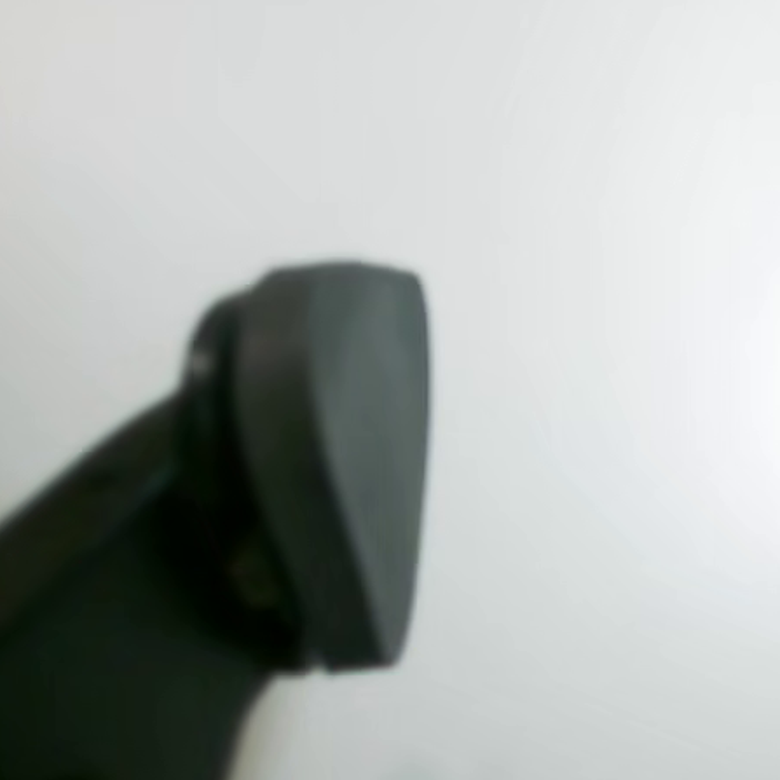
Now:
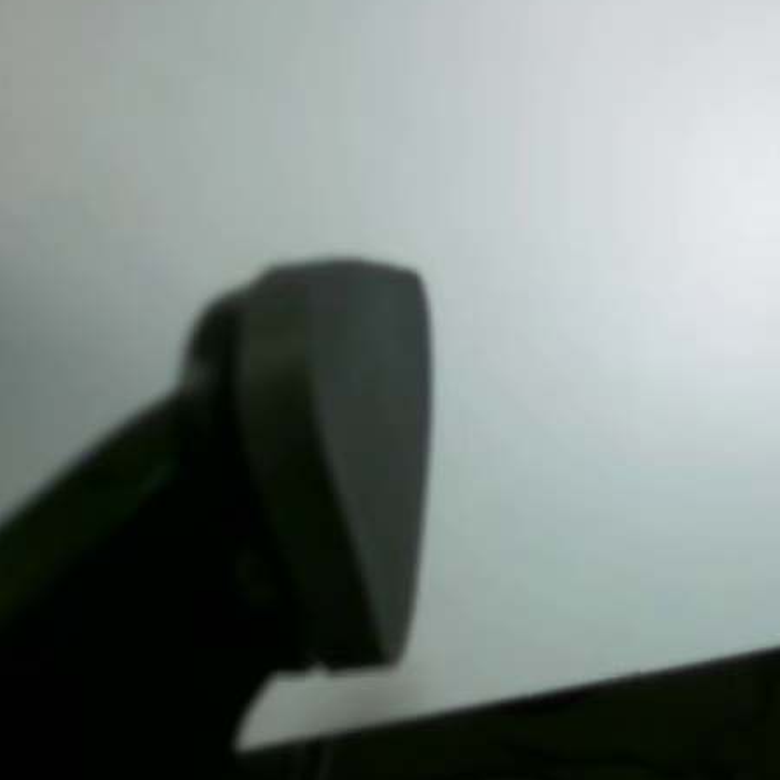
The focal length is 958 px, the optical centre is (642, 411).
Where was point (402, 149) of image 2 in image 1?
[711, 423]
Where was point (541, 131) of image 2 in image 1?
out of view
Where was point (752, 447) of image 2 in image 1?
out of view
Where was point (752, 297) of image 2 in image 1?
out of view
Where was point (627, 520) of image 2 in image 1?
out of view
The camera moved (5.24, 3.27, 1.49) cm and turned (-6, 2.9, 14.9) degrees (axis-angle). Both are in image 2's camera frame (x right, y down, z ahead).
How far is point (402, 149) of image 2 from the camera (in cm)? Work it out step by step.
In image 1: (711, 423)
Lens distortion: small
Corrected for the turn = (711, 423) rotated by (6, -2.9, -14.9) degrees = (651, 312)
Disparity in x = 651 - 402 = 249 px
Pixels from centre = 651 - 642 = 9 px
Depth = (focal length * move right - pixels from centre * move ahead) / disparity = (958 * 5.24 - 9 * 1.49) / 249 = (5019.92 - 13.41) / 249 = 5006.51 / 249 = 20.1 cm
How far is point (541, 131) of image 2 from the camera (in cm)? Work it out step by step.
In image 1: out of view, so can't triangulate
Depth by eye ≈ 21.2 cm
